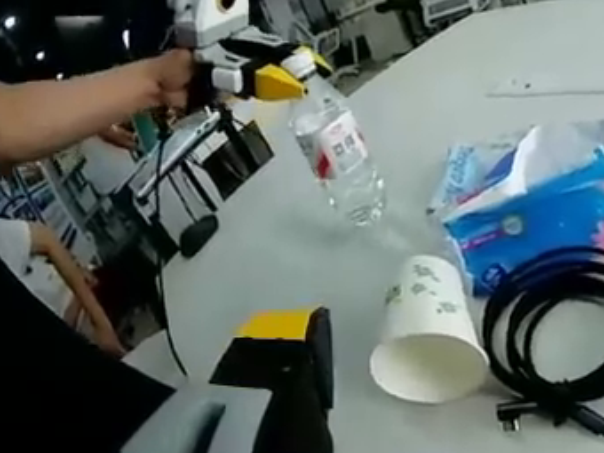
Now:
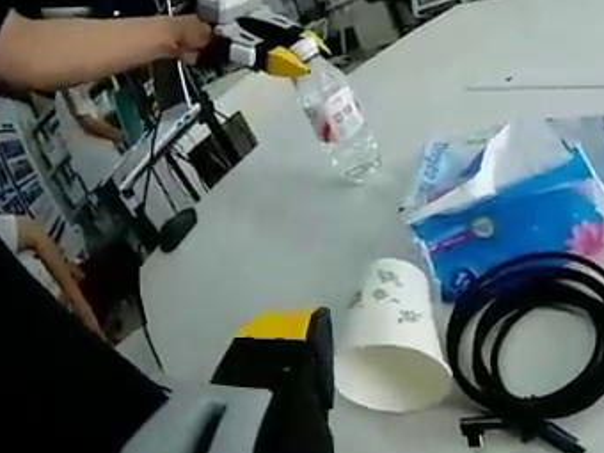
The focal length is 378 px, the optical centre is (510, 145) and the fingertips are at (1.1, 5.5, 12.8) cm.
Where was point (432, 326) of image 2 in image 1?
[468, 317]
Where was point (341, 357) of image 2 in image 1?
[383, 348]
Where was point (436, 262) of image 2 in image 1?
[468, 258]
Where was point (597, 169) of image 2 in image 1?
out of view
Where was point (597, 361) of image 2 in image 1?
out of view
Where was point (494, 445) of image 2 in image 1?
[528, 428]
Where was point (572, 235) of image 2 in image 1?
[598, 230]
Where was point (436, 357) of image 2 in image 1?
[474, 345]
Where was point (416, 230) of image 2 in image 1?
[449, 228]
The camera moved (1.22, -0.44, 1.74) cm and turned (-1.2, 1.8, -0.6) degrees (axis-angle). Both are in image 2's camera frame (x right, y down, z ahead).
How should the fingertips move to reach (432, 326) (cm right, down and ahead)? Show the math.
In image 1: (468, 317)
Lens distortion: too large to triangulate
Depth by eye ≈ 20.3 cm
Right of the camera ≈ -4.7 cm
Down from the camera ≈ 10.8 cm
From the fingertips = (right, down, depth) − fingertips = (-4.7, 10.8, 20.3) − (1.1, 5.5, 12.8) = (-5.8, 5.3, 7.5) cm
If I closed now, would that point be between the fingertips? no
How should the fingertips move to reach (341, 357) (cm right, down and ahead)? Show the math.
In image 1: (383, 348)
Lens distortion: too large to triangulate
Depth by eye ≈ 16.0 cm
Right of the camera ≈ -8.8 cm
Down from the camera ≈ 11.1 cm
From the fingertips = (right, down, depth) − fingertips = (-8.8, 11.1, 16.0) − (1.1, 5.5, 12.8) = (-9.9, 5.6, 3.2) cm
If I closed now, would that point be between the fingertips? no
